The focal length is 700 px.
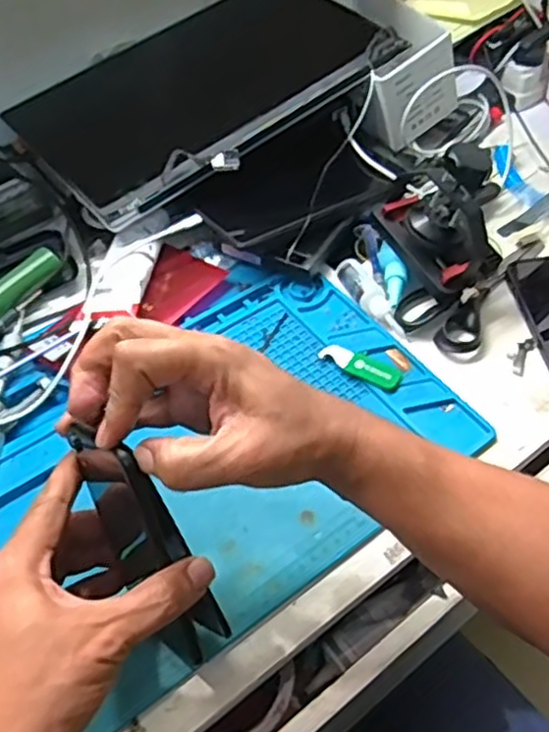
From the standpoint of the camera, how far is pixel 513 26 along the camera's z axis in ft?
2.538

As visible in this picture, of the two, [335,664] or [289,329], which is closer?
[335,664]

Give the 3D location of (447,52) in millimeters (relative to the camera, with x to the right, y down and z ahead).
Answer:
(179, -322, 699)

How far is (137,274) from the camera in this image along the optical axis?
0.614 meters

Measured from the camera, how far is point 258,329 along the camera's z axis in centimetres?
61.5

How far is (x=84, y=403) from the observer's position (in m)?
0.381

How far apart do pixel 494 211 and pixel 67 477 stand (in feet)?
1.595

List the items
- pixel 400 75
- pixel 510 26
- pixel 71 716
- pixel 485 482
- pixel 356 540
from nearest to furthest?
1. pixel 71 716
2. pixel 485 482
3. pixel 356 540
4. pixel 400 75
5. pixel 510 26

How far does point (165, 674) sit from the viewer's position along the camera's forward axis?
1.464 feet

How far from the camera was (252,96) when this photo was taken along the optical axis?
0.917m

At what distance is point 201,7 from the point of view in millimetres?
808

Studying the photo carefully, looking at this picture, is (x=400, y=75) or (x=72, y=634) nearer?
(x=72, y=634)

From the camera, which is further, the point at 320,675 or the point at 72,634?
the point at 320,675

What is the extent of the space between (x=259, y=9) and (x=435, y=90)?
0.878 feet

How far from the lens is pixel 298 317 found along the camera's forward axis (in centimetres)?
61.8

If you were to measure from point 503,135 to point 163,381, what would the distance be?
55.6 cm

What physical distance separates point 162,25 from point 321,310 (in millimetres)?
418

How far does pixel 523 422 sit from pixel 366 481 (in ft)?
0.690

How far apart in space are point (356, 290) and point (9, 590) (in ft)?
1.211

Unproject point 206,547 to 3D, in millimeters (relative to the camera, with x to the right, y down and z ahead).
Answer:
(-44, 124, 485)

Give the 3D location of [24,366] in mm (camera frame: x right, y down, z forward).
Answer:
(-202, 0, 602)

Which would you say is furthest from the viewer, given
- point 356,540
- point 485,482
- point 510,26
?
point 510,26

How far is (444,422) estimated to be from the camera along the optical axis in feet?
1.737
